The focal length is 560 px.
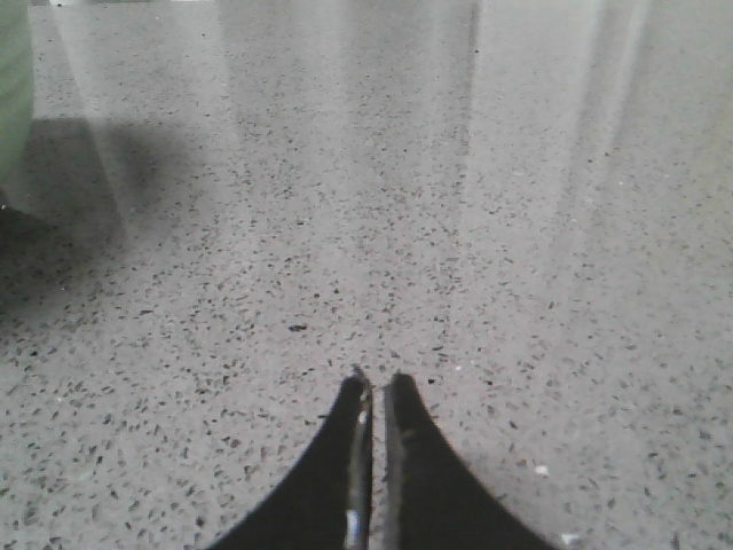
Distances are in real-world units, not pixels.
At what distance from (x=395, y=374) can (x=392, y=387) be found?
65 millimetres

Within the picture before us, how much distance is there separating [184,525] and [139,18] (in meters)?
0.508

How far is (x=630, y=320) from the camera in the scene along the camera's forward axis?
0.190 meters

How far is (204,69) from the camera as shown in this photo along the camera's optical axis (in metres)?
0.404

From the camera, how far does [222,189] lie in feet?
0.871

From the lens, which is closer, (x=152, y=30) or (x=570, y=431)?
(x=570, y=431)

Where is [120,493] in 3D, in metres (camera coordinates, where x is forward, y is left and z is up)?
(0.142, 0.063, -0.058)

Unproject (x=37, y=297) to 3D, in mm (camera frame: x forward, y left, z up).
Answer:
(204, 121, -12)

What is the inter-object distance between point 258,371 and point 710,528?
0.125 m

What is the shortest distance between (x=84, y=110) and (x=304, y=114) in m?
0.135

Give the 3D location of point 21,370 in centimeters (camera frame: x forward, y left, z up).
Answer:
(17.5, 10.9, -3.3)

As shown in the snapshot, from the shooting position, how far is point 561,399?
16.3 centimetres

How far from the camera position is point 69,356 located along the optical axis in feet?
0.591

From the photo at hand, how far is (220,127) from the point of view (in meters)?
0.323

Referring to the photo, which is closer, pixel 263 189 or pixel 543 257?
pixel 543 257

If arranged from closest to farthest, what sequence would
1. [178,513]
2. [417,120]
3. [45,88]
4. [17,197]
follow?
1. [178,513]
2. [17,197]
3. [417,120]
4. [45,88]

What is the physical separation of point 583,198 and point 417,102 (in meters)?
0.138

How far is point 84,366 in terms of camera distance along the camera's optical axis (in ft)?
0.580

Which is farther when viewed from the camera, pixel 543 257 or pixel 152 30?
pixel 152 30

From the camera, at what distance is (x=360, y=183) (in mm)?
269

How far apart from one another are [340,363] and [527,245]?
0.096 m

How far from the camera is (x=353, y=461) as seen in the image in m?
0.082

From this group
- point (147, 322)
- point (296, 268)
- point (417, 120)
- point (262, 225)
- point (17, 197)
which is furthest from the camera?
point (417, 120)
